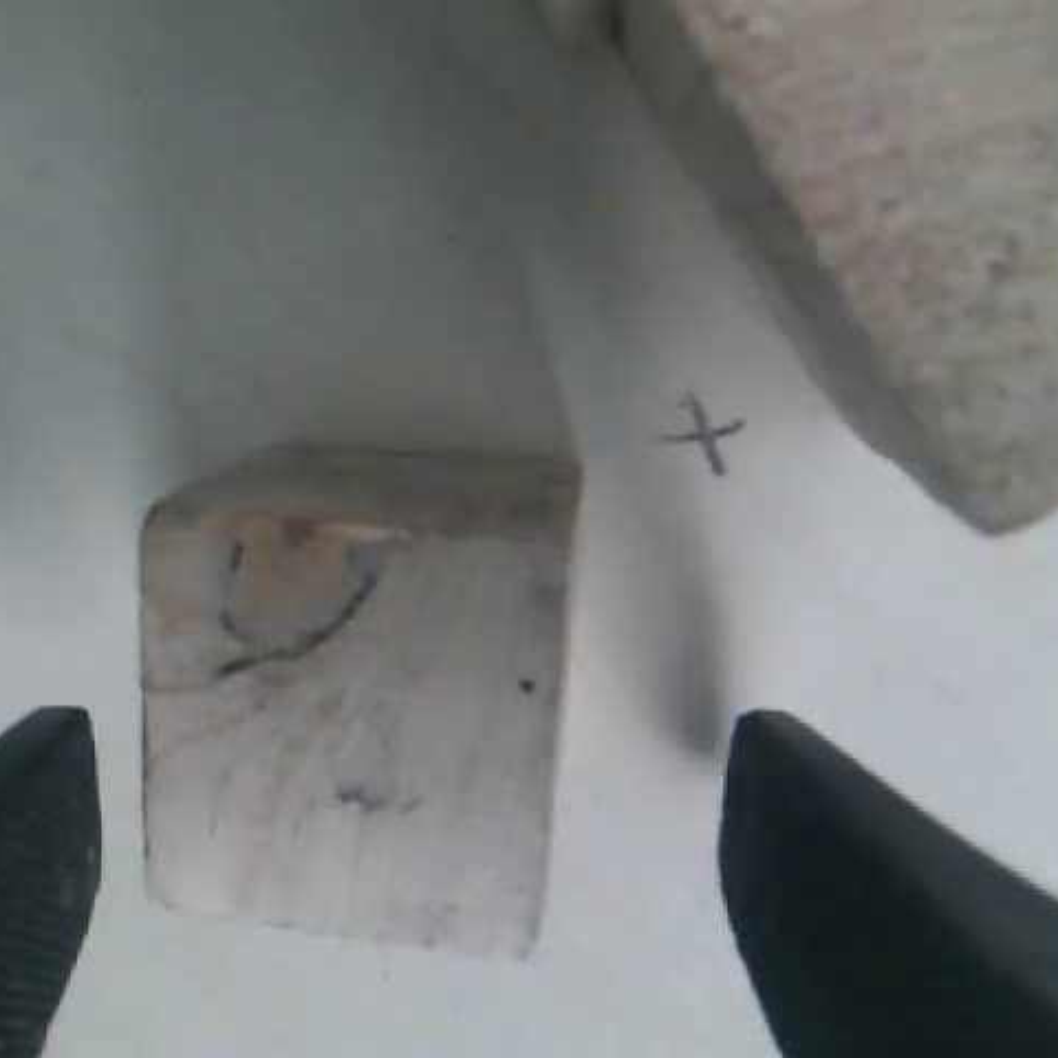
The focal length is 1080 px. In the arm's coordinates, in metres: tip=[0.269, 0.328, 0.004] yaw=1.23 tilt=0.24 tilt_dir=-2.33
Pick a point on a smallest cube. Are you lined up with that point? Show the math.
Smallest cube: at (353, 708)
Where the gripper would land: (404, 775)
Offset right in the picture ≈ -0.002 m
Offset up in the picture ≈ 0.016 m
Picture right, in the arm's axes = (cos(yaw), sin(yaw)) = (cos(1.23), sin(1.23)) = (0.334, 0.942)
Picture up, in the arm's axes = (-sin(yaw), cos(yaw)) = (-0.942, 0.334)
Move = offset right × picture right + offset up × picture up = -0.002 × (0.334, 0.942) + 0.016 × (-0.942, 0.334) = (-0.016, 0.003) m
Target = tip + move = (0.269, 0.328) + (-0.016, 0.003) = (0.253, 0.331) m
Distance to move = √((-0.016)² + 0.003²) = 0.016 m
Lined up (within 0.02 m)? 0.016 < 0.02, so yes
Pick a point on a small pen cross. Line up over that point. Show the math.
Small pen cross: at (706, 435)
Where the gripper would land: (404, 775)
Offset right in the picture ≈ 0.030 m
Offset up in the picture ≈ 0.036 m
Picture right, in the arm's axes = (cos(yaw), sin(yaw)) = (cos(1.23), sin(1.23)) = (0.334, 0.942)
Picture up, in the arm's axes = (-sin(yaw), cos(yaw)) = (-0.942, 0.334)
Move = offset right × picture right + offset up × picture up = 0.030 × (0.334, 0.942) + 0.036 × (-0.942, 0.334) = (-0.024, 0.040) m
Target = tip + move = (0.269, 0.328) + (-0.024, 0.040) = (0.245, 0.368) m
Distance to move = √((-0.024)² + 0.040²) = 0.047 m
Lined up before the move (within 0.02 m)? 0.047 ≥ 0.02, so no
